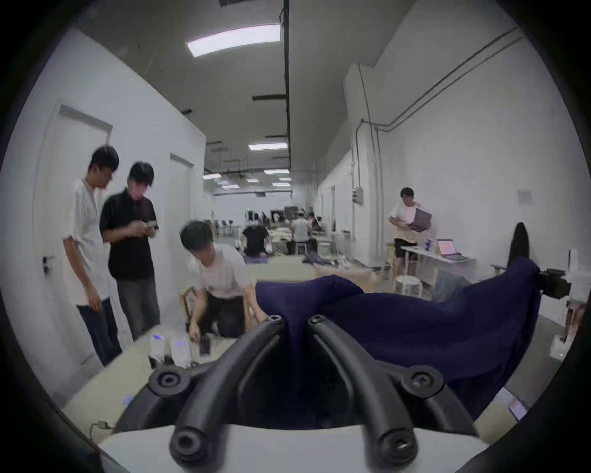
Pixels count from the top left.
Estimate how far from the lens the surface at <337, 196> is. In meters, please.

5.849 meters

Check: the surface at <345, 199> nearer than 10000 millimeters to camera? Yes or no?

yes

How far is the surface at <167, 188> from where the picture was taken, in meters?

2.170 meters

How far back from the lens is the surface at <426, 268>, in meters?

2.430 meters

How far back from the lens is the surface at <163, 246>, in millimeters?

2122 millimeters

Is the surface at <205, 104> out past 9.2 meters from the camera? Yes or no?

no

